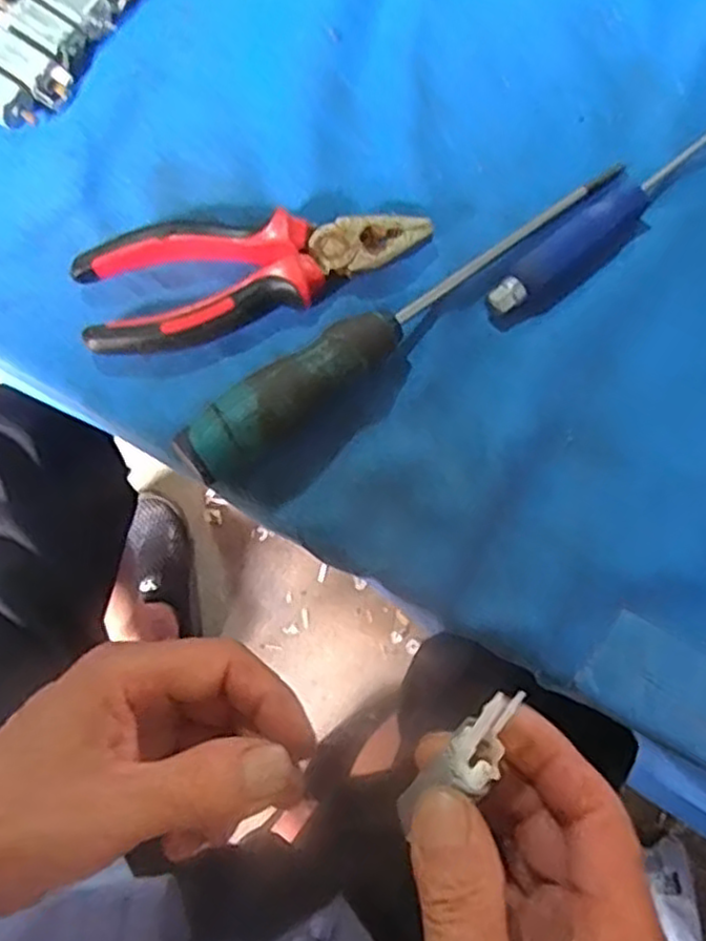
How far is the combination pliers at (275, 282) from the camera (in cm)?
33.4
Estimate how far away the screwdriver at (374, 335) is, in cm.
32.8
